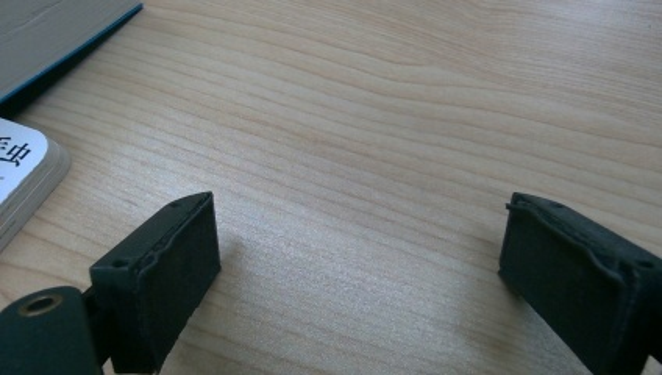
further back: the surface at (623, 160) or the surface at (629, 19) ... The surface at (629, 19).
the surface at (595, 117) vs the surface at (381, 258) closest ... The surface at (381, 258).
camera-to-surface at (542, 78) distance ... 13.4 cm.
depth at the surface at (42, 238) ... 10.4 cm.
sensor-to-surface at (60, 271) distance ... 10.0 cm.
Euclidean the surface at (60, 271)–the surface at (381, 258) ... 9.5 cm.
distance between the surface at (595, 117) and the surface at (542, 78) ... 2.4 cm.
